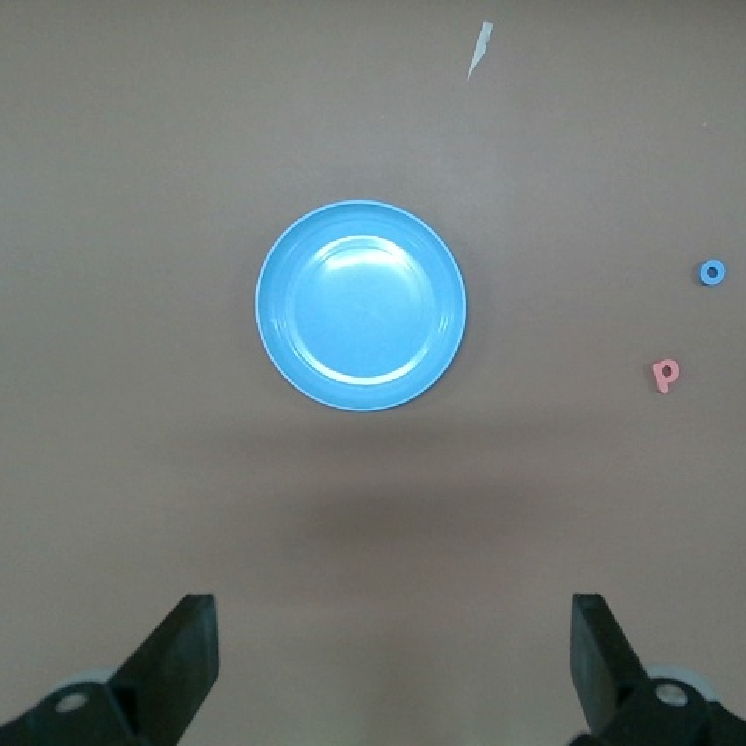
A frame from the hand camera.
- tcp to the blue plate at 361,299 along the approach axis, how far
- It's 43.1 centimeters.
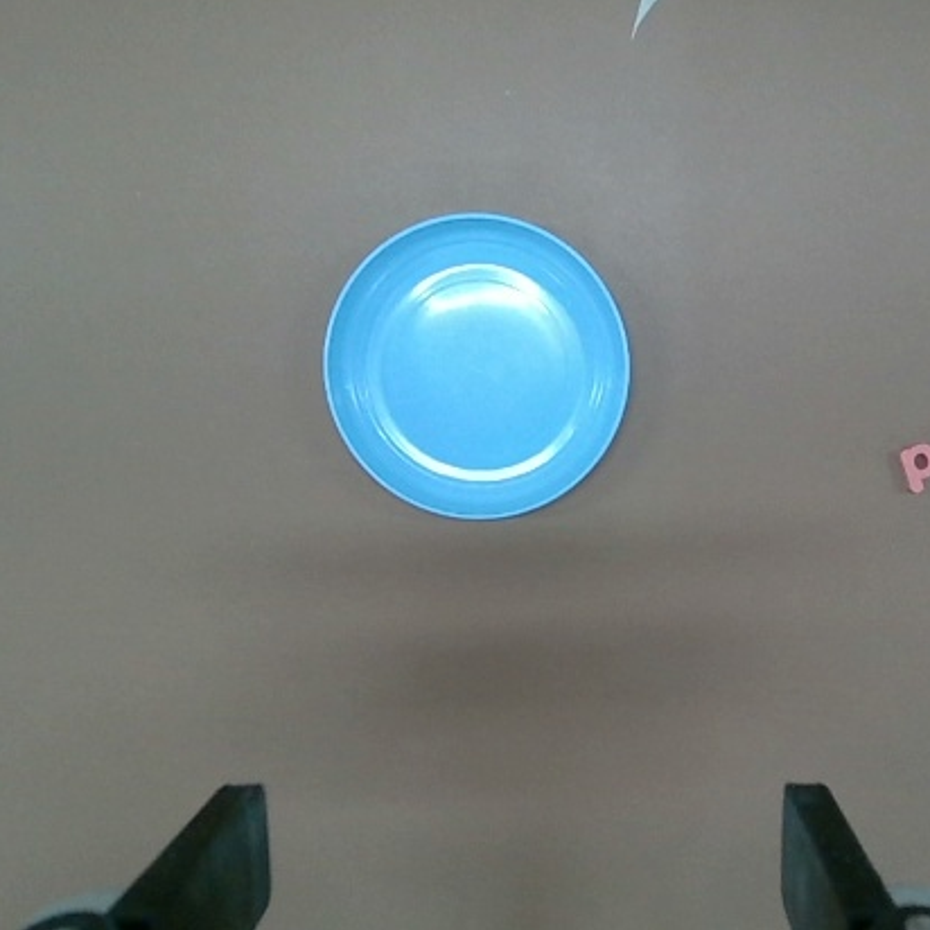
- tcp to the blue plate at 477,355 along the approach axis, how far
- It's 43.1 centimeters.
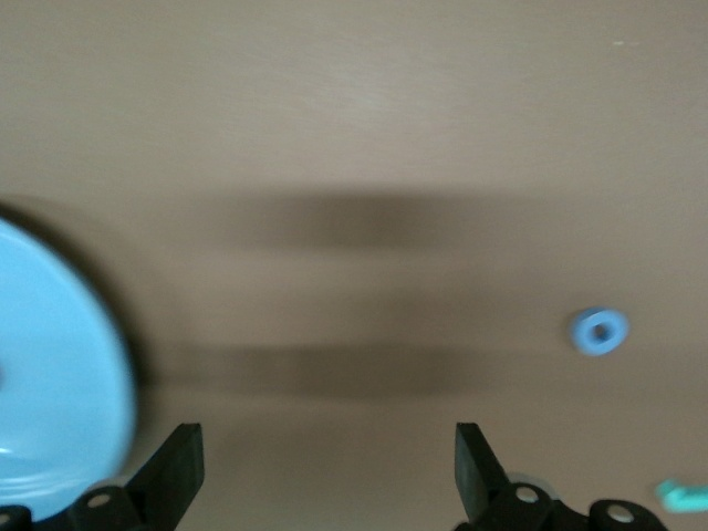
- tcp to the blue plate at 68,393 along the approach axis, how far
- It's 7.5 centimeters.
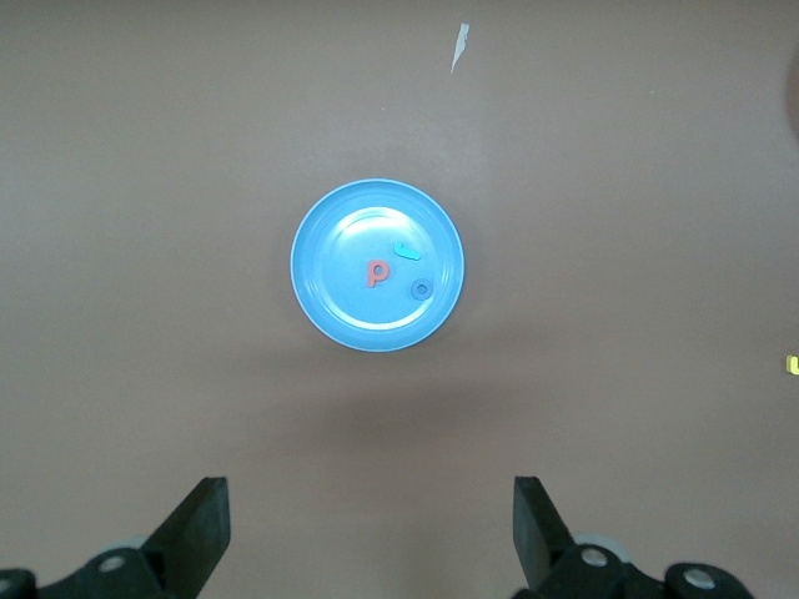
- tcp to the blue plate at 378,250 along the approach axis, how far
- It's 41.3 centimeters.
